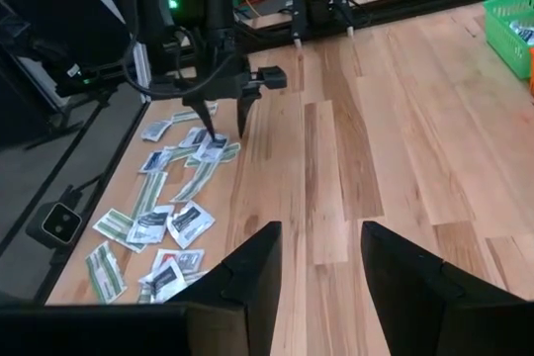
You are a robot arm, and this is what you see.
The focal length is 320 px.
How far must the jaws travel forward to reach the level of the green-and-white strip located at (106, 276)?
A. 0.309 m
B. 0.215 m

B

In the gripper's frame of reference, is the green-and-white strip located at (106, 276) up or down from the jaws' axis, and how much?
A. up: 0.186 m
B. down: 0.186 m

B

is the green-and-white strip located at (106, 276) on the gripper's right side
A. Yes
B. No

B

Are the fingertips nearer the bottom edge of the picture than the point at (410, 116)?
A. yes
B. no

A

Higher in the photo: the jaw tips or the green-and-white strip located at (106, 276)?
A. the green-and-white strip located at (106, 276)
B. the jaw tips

B

